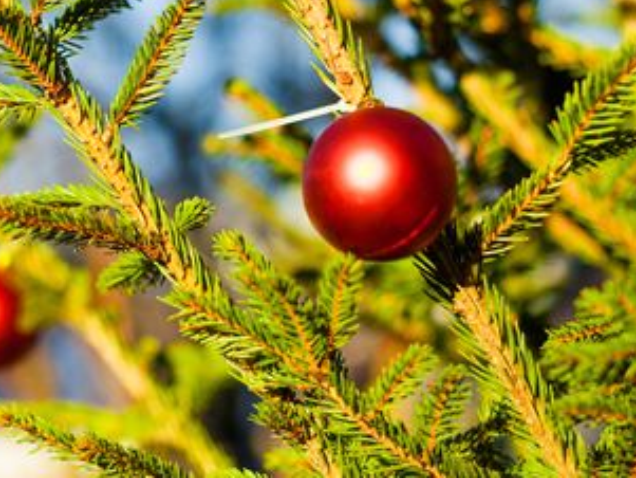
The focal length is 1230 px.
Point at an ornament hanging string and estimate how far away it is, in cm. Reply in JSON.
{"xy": [286, 119], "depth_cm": 48.9}
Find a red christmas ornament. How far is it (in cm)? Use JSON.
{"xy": [379, 182], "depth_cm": 47.3}
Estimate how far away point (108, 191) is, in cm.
49.1
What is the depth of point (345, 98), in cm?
50.9
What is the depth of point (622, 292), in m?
0.393
